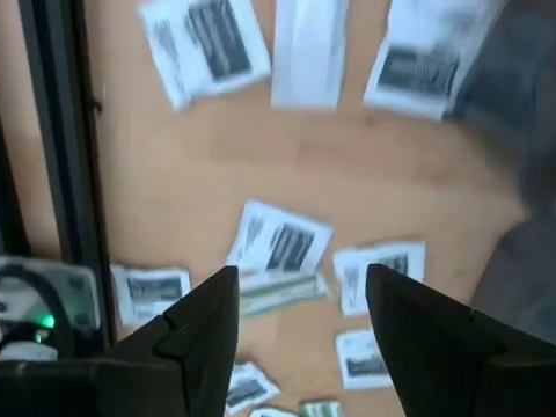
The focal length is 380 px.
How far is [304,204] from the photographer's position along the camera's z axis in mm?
223

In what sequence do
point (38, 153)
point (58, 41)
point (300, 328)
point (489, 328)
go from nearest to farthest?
point (489, 328), point (58, 41), point (38, 153), point (300, 328)

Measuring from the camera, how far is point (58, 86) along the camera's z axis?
174mm

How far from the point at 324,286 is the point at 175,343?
0.20m

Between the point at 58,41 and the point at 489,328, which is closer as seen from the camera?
the point at 489,328

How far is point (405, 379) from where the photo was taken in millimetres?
84

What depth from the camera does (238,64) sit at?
7.25 inches

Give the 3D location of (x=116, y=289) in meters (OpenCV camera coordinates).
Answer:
(-0.112, 0.056, 0.255)

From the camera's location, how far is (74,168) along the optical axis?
0.639 feet

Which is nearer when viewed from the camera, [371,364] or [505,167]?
[505,167]

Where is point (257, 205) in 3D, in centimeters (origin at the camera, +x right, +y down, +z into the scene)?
(-1.2, -0.2, 22.4)

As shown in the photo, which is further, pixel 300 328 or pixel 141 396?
pixel 300 328

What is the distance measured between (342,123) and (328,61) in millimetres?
32

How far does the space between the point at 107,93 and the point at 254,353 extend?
20.5 cm

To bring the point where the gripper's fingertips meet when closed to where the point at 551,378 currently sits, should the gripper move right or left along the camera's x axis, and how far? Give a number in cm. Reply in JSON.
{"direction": "right", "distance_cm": 2.7}

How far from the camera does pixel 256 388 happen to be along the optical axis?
11.65 inches

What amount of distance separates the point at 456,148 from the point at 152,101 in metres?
0.17

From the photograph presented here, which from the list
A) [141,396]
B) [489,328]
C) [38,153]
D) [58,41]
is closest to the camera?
[141,396]

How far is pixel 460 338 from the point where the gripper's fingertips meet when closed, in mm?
52

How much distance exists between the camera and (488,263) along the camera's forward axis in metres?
0.24

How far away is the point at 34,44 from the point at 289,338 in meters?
0.23

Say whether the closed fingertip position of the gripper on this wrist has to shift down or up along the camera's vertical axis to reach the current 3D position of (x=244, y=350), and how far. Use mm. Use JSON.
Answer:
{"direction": "down", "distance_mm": 86}

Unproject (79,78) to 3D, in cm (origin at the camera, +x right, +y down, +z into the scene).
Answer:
(-9.9, -6.5, 18.3)

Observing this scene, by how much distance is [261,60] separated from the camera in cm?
18.4

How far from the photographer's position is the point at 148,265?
24.7 cm

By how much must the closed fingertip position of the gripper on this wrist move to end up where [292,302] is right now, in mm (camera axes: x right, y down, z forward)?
(3, 45, 148)

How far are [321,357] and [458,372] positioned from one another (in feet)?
0.76
